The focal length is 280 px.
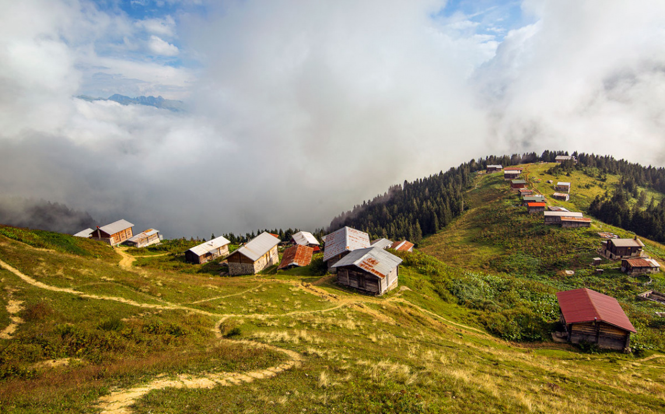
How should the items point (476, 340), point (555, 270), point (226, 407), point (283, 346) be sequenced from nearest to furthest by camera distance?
point (226, 407)
point (283, 346)
point (476, 340)
point (555, 270)

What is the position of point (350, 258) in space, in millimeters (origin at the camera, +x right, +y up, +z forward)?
(2730, -7584, 42219)

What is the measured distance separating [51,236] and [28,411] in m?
44.5

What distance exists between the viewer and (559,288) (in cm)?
5822

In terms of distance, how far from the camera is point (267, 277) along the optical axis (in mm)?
48000

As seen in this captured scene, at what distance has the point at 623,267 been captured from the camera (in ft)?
222

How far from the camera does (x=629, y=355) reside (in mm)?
31156

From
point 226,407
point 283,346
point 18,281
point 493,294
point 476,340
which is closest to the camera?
point 226,407

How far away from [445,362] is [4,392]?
76.1 ft

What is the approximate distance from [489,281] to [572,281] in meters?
31.7

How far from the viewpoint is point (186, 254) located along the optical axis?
233ft

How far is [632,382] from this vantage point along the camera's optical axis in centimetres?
2289

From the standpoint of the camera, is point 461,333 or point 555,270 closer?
point 461,333

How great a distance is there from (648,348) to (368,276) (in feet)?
108

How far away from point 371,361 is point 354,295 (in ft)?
65.5

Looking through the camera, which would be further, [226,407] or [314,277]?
[314,277]

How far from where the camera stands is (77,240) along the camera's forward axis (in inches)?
2031

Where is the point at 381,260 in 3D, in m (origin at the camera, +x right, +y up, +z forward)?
(6.94, -7.69, 40.47)

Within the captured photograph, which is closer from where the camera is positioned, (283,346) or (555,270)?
(283,346)

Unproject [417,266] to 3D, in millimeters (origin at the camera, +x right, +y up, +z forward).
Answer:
(14992, -10459, 50188)

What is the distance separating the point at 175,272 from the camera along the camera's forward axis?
182ft

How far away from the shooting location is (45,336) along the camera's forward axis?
674 inches

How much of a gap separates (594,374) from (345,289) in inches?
1023
